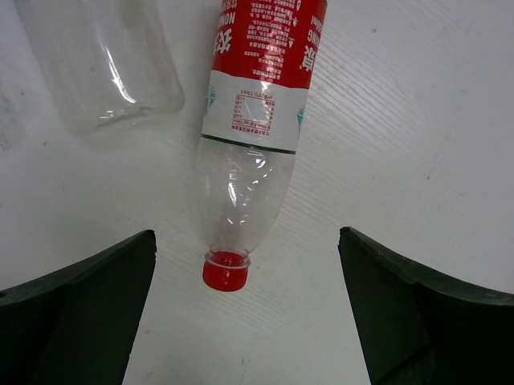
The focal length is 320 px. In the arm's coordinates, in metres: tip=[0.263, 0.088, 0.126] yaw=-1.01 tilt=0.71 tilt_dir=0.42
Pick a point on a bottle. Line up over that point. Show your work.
Bottle: at (267, 43)
Going straight down, the gripper lands at: (240, 208)
Gap right in the image ≈ 0.015 m
Gap up in the image ≈ 0.096 m
Image right, in the arm's axes = (cos(yaw), sin(yaw)) = (cos(-1.01), sin(-1.01)) = (0.532, -0.847)
Image up, in the arm's axes = (-sin(yaw), cos(yaw)) = (0.847, 0.532)
Move = gap right × image right + gap up × image up = 0.015 × (0.532, -0.847) + 0.096 × (0.847, 0.532) = (0.089, 0.038) m
Goal = tip + move = (0.263, 0.088) + (0.089, 0.038) = (0.352, 0.126) m
Distance to move = √(0.089² + 0.038²) = 0.097 m
Lined up to begin with (within 0.02 m)? 0.097 ≥ 0.02, so no
